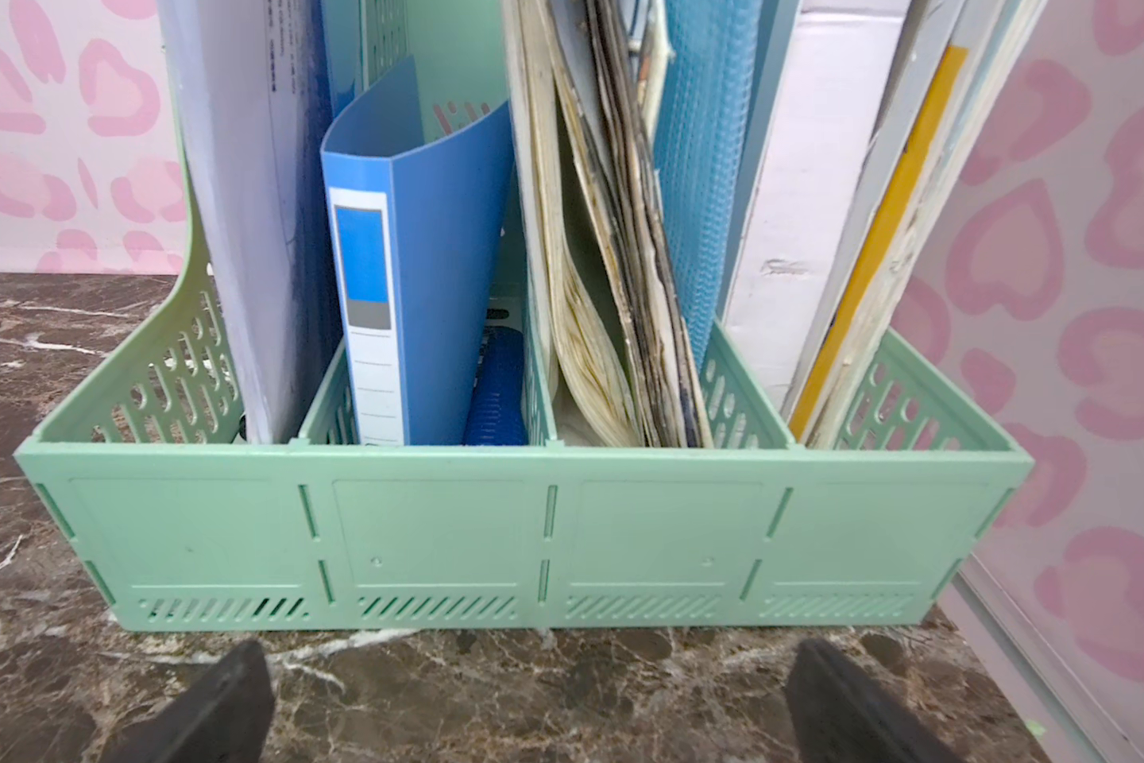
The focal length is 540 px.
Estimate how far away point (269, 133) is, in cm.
14.3
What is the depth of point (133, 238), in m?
0.44
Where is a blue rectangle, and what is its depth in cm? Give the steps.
Location: (362, 237)
Edges: (358, 209), (366, 301)
Apparent size = √((366 − 358)² + (301 − 209)²) = 92 px
True size ≈ 2.5 cm
Depth = focal length × true size ÷ apparent size = 540 × 2.5 ÷ 92 = 14.7 cm
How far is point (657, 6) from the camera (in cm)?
13.4
